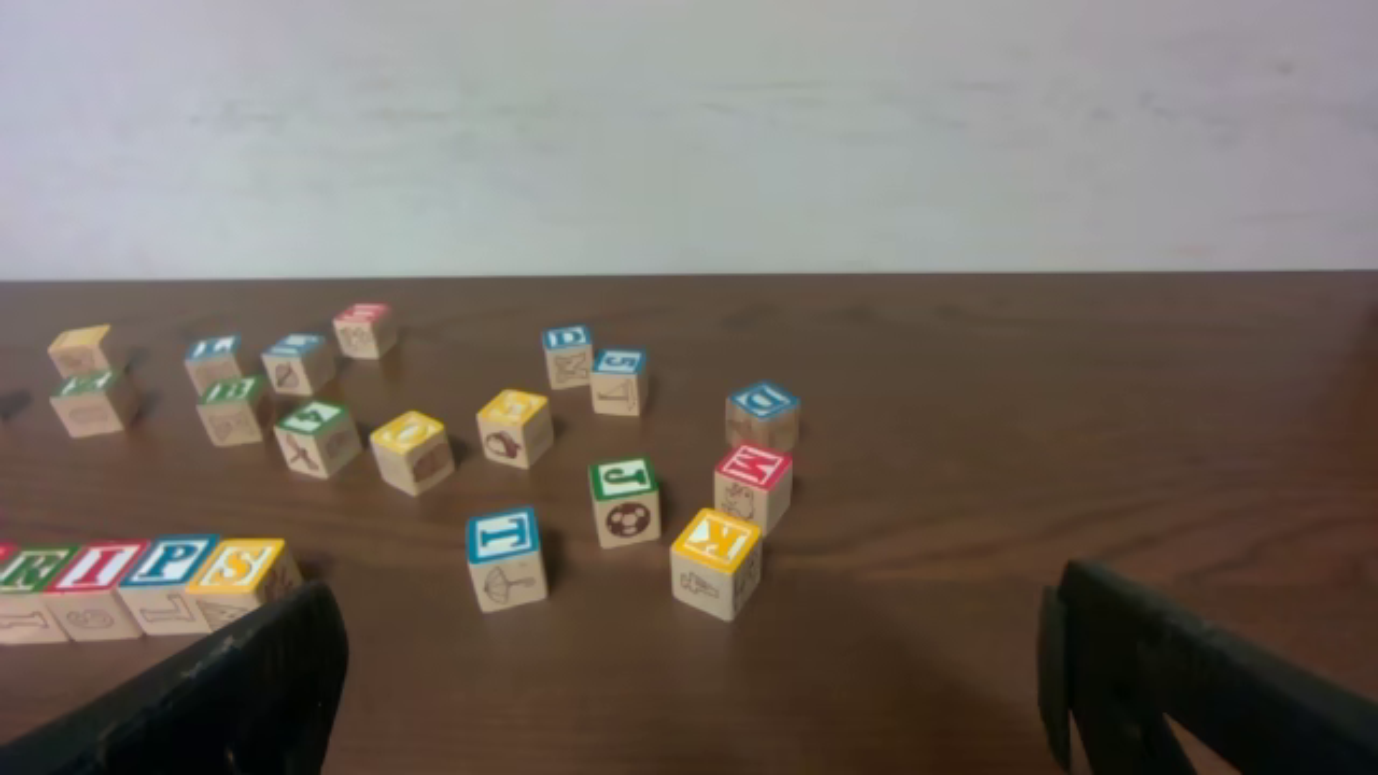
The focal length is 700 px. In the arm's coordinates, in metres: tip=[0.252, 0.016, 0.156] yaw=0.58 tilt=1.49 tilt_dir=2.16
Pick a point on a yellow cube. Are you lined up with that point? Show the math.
Yellow cube: pixel (711, 562)
Going straight down, the gripper lands: below the image
Error right in the image ~ 0.006 m
Error up in the image ~ 0.149 m
Image right, in the arm's axes = (cos(yaw), sin(yaw)) = (cos(0.58), sin(0.58)) = (0.836, 0.548)
Image up, in the arm's axes = (-sin(yaw), cos(yaw)) = (-0.548, 0.836)
Move = error right * image right + error up * image up = 0.006 * (0.836, 0.548) + 0.149 * (-0.548, 0.836) = (-0.077, 0.128) m
Target = tip + move = (0.252, 0.016) + (-0.077, 0.128) = (0.175, 0.144) m
Distance to move = sqrt((-0.077)**2 + 0.128**2) = 0.149 m
Lined up (within 0.02 m)? 0.149 >= 0.02, so no
